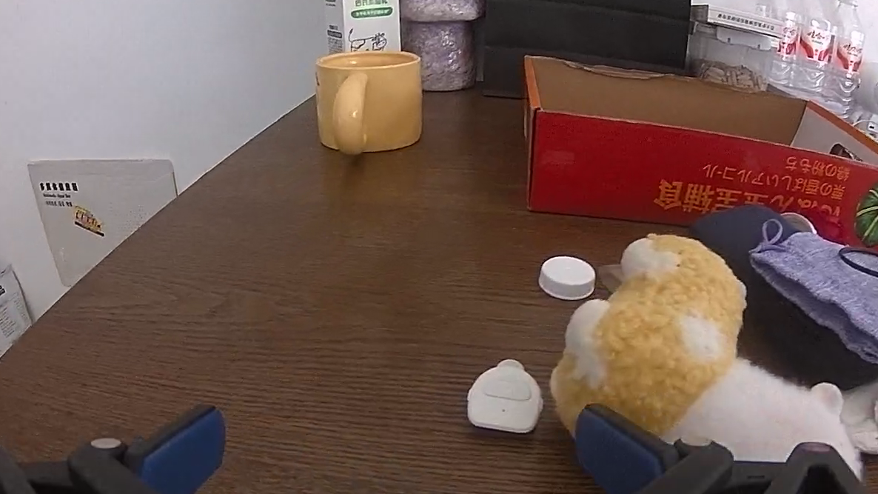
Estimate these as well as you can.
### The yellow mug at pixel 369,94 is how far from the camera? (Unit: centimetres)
44.3 cm

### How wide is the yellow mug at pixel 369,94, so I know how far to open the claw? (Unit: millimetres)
92 mm

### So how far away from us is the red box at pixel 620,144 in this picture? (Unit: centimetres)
32.6 cm

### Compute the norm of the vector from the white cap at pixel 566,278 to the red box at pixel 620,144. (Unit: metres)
0.111 m

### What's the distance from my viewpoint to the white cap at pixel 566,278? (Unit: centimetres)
27.7 cm

